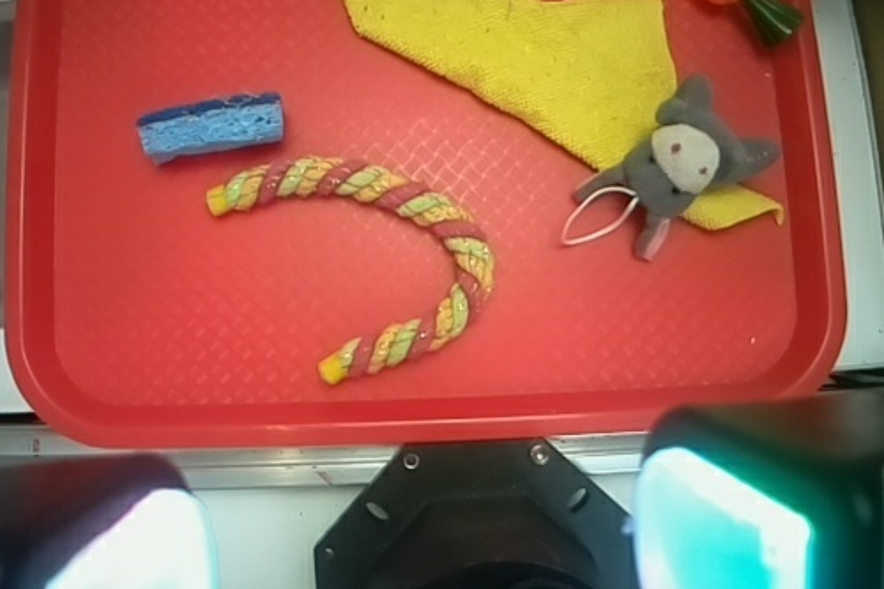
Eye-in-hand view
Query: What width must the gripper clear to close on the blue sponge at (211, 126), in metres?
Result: 0.023 metres.
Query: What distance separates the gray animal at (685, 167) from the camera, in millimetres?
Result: 248 millimetres.
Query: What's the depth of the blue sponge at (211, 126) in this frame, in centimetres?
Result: 26.4 centimetres.
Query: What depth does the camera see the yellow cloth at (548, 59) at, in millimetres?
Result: 284 millimetres.
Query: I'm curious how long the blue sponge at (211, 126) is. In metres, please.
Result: 0.066 metres.
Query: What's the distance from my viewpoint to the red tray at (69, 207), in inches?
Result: 11.1 inches.
